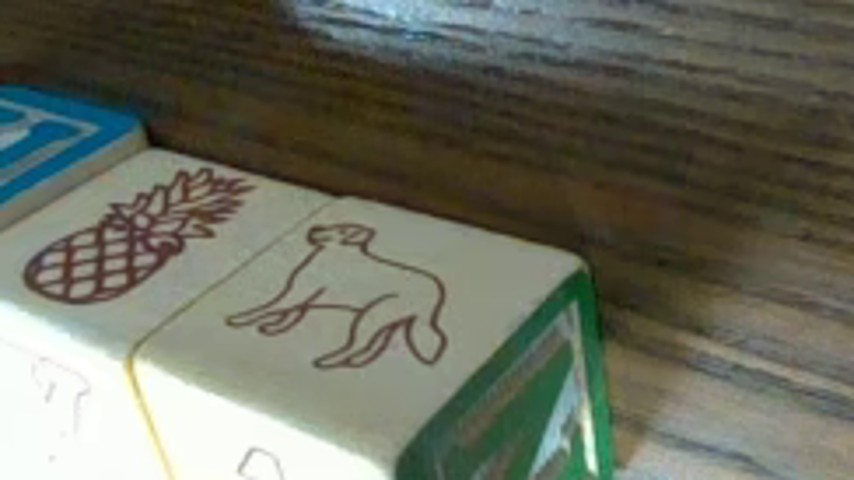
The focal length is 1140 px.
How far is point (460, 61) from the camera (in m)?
0.10
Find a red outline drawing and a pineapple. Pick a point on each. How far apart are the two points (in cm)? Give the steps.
Red outline drawing: at (390, 292), depth ≈ 10.2 cm
Pineapple: at (103, 257), depth ≈ 11.2 cm
Difference in the image plane ≈ 3.0 cm
Depth difference = 11.2 − 10.2 = 1.0 cm
Total distance = √(difference in the image plane² + depth difference²) = √(3.0² + 1.0²) = 3.2 cm
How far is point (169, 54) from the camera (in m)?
0.13
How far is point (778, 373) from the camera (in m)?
0.10
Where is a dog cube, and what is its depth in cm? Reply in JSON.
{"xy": [376, 380], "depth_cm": 9.2}
